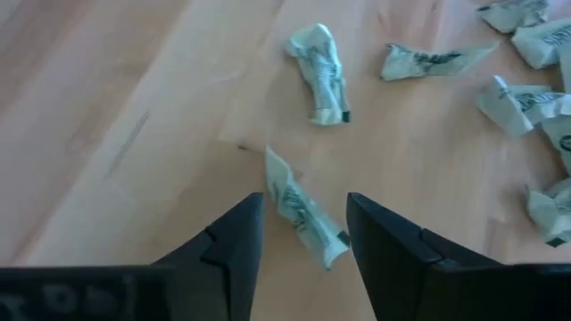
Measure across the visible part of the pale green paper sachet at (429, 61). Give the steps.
True span ~ 4.6 cm
Endpoints: (384, 62), (479, 60)
Span in pixels = sqrt((479 - 384)**2 + (62 - 60)**2) = 95 px
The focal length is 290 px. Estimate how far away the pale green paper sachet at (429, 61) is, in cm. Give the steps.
Distance from the camera = focal length * true span / span in pixels = 290 * 4.6 / 95 = 14.0 cm
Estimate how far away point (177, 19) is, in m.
0.15
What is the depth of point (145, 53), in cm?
14.3
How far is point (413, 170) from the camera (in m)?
0.14
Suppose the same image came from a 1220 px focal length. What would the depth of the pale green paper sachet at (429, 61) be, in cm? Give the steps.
Distance from the camera = focal length * true span / span in pixels = 1220 * 4.6 / 95 = 59.1 cm
